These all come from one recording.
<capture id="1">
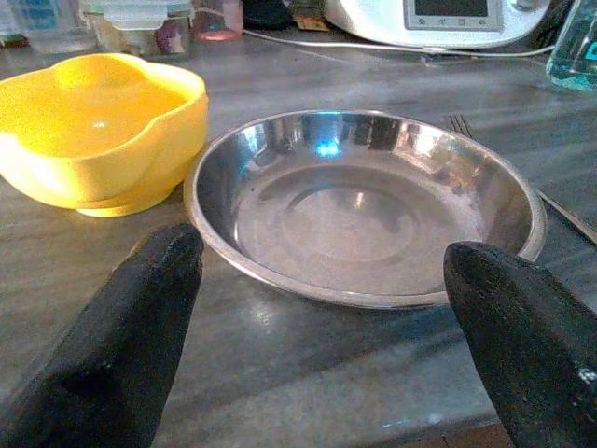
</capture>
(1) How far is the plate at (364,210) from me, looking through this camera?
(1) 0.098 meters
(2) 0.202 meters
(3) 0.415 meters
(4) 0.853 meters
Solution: 2
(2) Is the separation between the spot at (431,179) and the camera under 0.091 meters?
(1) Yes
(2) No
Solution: 2
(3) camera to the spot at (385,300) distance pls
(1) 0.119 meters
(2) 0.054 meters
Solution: 1
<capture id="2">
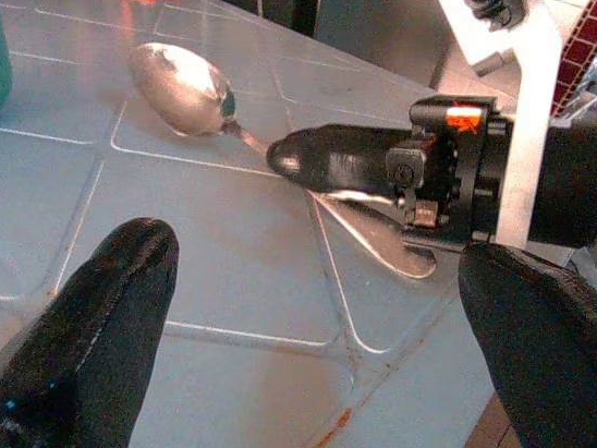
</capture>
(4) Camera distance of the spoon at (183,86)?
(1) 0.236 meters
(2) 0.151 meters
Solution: 1
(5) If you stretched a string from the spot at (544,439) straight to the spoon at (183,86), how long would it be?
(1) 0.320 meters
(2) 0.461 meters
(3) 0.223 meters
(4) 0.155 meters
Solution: 3
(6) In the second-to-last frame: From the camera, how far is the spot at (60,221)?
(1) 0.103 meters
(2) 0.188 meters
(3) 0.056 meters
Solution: 2
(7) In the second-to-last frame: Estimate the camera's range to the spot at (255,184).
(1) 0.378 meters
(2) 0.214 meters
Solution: 2
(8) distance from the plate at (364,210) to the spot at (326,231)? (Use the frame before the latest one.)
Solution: 0.026 meters
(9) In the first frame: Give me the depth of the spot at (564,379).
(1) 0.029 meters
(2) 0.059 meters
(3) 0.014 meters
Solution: 2
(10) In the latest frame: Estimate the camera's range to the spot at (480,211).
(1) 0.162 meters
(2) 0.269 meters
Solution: 1
